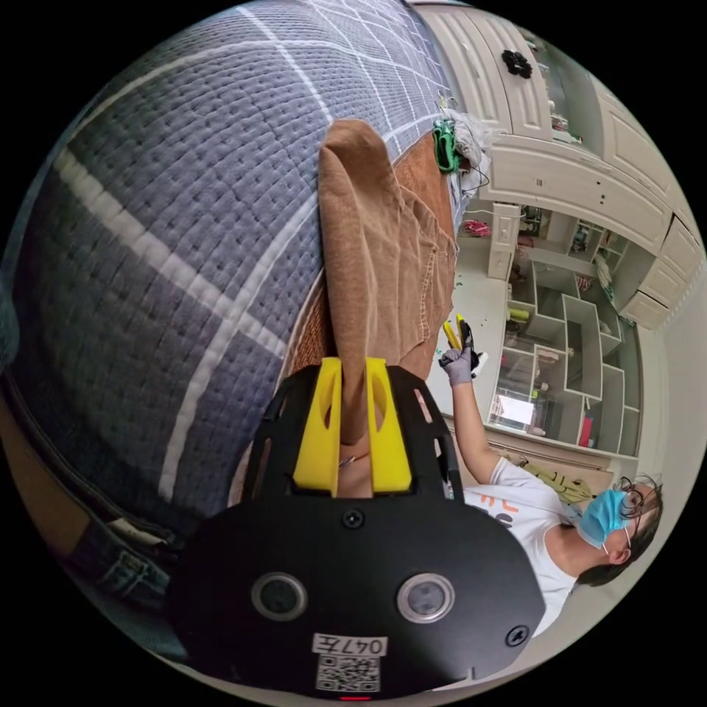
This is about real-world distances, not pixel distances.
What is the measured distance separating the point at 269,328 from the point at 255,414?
8.3 centimetres

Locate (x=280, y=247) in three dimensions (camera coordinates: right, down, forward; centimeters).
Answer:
(-6.9, -10.3, 16.7)

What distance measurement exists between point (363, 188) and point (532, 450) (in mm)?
2705

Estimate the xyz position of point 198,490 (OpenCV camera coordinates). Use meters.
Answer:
(-0.142, 0.117, 0.131)

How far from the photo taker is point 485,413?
1.837m

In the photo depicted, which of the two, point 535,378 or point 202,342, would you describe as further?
point 535,378

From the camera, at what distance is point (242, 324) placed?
15.3cm

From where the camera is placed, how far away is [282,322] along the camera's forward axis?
19.1 centimetres

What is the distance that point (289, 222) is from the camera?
16.7cm

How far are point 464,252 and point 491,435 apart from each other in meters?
2.506

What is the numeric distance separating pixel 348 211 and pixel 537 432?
8.979 feet

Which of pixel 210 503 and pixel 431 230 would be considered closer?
pixel 210 503

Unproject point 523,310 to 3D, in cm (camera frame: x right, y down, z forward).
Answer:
(218.6, -65.0, 214.8)

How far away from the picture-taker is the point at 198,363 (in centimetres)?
12.7

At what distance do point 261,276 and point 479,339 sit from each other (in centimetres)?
248.9

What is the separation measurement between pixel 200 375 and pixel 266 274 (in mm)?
100

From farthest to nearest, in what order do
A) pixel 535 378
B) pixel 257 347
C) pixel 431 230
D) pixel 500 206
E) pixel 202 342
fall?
pixel 535 378, pixel 500 206, pixel 431 230, pixel 257 347, pixel 202 342

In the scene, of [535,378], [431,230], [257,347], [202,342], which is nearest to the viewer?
[202,342]

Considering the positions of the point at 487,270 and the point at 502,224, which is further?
the point at 487,270

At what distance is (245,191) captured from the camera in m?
0.120

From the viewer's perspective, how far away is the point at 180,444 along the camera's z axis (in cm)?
11.8

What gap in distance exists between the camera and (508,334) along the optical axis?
2197 millimetres

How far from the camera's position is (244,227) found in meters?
0.131
